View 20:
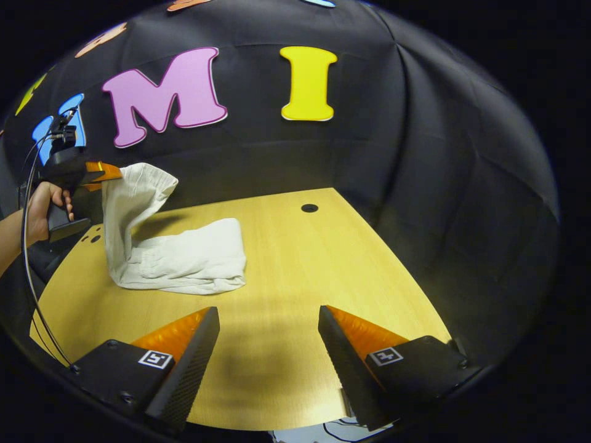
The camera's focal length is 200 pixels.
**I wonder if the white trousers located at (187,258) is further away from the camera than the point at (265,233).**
no

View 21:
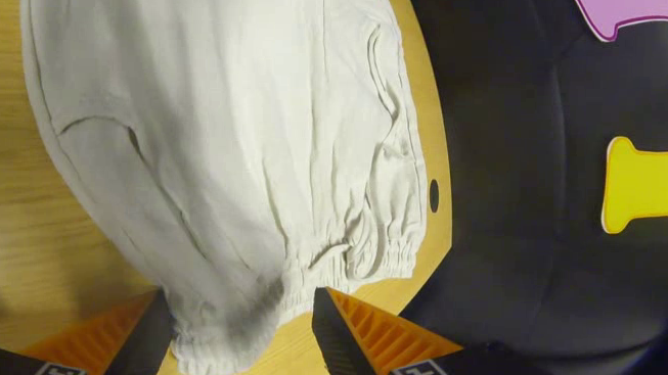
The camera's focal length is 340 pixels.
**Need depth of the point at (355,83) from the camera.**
around 273 mm

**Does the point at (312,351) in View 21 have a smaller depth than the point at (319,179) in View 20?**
yes

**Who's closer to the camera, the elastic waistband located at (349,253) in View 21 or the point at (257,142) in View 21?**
the point at (257,142) in View 21

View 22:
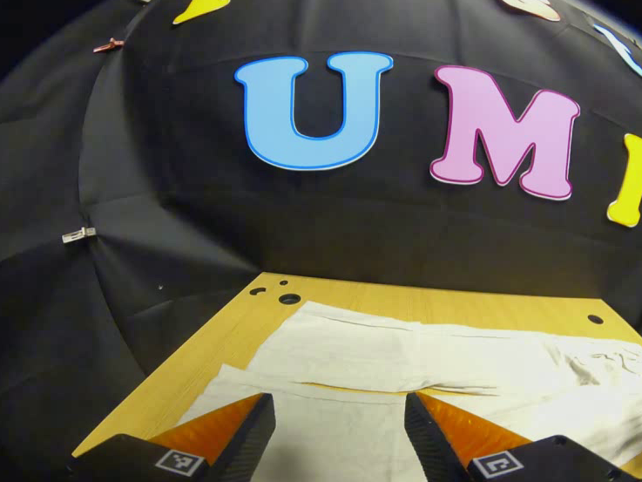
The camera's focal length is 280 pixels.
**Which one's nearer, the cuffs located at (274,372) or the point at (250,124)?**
the cuffs located at (274,372)

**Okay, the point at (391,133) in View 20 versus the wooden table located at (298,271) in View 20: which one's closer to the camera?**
the wooden table located at (298,271) in View 20

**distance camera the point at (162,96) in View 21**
around 120 mm

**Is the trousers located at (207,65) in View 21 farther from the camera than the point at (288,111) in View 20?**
no

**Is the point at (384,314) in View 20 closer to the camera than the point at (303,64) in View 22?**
yes

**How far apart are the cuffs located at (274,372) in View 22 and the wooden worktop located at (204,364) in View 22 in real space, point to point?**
around 135 mm

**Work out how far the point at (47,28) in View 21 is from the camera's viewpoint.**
around 77 mm

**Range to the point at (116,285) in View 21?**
around 112 mm

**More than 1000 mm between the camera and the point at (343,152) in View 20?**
no

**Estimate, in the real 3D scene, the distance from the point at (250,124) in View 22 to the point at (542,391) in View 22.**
around 793 mm

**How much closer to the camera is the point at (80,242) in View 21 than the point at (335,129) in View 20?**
456 mm

